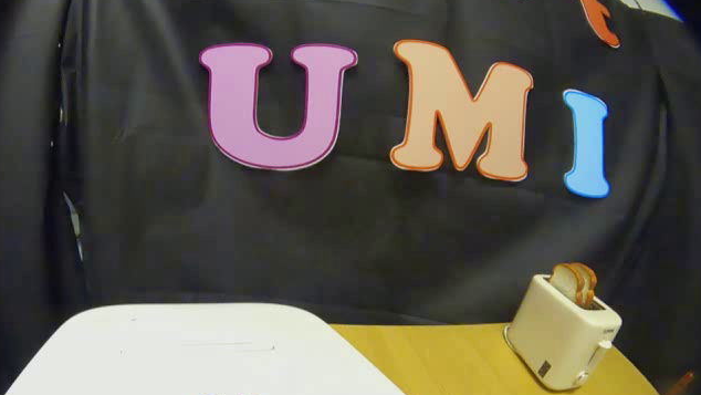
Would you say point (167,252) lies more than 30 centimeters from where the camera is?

yep

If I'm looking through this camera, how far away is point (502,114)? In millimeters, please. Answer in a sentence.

Point (502,114) lies at roughly 699 millimeters from the camera.

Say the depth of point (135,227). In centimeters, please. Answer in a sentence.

From the lens, point (135,227) is about 58.9 centimeters away.

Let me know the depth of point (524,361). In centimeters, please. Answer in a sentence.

Looking through the camera, point (524,361) is about 57.3 centimeters away.

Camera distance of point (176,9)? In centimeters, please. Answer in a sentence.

The depth of point (176,9) is 59.4 centimeters.

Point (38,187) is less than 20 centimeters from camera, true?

nope

